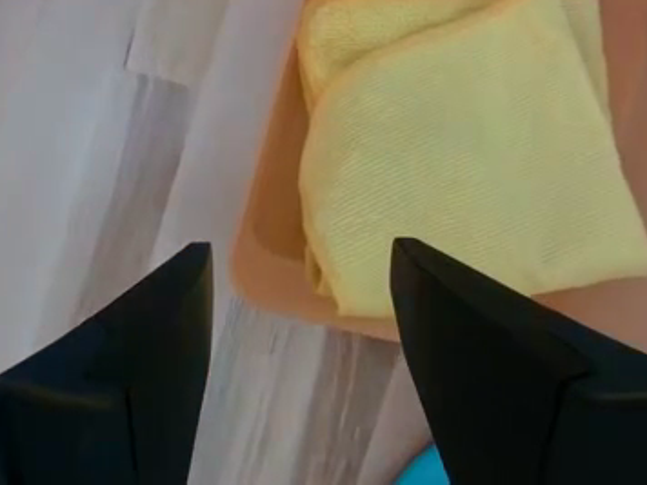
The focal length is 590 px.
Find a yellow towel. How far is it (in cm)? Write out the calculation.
Location: (460, 157)
Opposite edges: (303, 200), (608, 125)
Span in pixels = √((608 − 303)² + (200 − 125)²) = 314 px
Actual span ≈ 13.5 cm
Distance from the camera = focal length × actual span ÷ span in pixels = 590 × 13.5 ÷ 314 = 25.4 cm
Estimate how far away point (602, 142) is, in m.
0.249
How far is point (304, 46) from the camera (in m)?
0.263
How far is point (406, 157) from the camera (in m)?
0.241
